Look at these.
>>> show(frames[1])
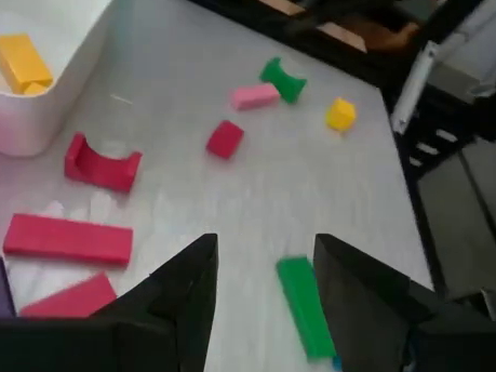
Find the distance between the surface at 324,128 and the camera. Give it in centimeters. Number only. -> 51.4
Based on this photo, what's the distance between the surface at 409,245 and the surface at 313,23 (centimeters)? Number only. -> 37.0
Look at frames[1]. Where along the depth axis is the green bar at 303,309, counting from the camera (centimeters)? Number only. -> 31.4
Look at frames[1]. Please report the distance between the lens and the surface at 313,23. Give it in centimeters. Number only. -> 57.1
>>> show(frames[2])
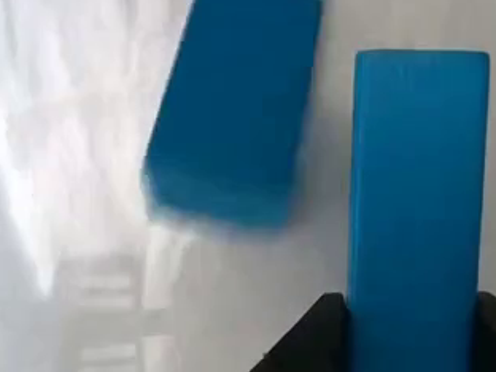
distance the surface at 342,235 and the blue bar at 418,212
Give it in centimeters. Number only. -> 4.6
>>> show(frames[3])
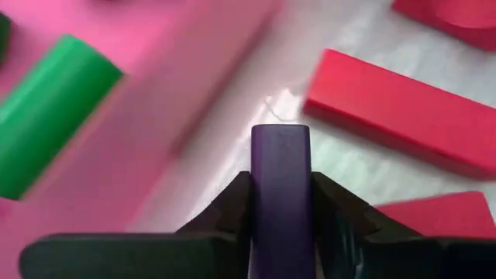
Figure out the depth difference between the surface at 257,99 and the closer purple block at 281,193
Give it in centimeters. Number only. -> 3.5
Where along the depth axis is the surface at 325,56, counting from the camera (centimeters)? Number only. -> 11.4
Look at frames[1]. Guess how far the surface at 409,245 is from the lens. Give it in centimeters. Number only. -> 44.8
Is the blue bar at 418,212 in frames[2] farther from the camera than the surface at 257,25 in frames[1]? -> no
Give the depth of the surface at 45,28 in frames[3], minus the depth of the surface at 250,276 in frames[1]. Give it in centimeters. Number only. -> -19.5
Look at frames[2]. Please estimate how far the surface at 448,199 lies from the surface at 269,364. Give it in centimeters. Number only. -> 4.0
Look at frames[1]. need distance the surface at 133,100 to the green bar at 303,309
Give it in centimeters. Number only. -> 28.2
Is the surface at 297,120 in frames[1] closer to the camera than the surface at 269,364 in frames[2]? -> no
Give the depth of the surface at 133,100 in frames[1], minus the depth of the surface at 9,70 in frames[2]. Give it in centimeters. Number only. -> 25.6
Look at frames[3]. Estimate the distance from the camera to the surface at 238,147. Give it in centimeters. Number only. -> 11.8
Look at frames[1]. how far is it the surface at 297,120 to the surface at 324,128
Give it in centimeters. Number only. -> 4.5
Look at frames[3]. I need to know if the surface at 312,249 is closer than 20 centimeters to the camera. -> yes
